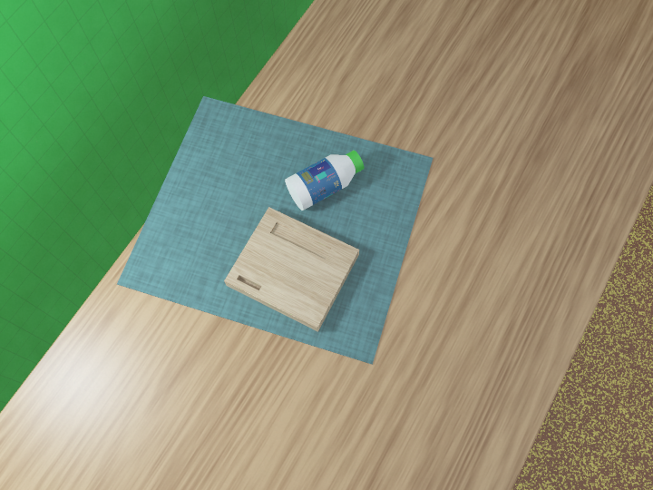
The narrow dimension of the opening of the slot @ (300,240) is 1.8 centimeters.
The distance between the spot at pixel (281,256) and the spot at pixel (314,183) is 10.7 centimeters.
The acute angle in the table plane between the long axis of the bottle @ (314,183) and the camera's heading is 61 deg.
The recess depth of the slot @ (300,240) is 0.5 centimeters.
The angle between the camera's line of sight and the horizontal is 68 deg.
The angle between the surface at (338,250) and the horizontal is 0 deg.
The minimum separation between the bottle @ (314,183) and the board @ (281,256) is 1.7 centimeters.
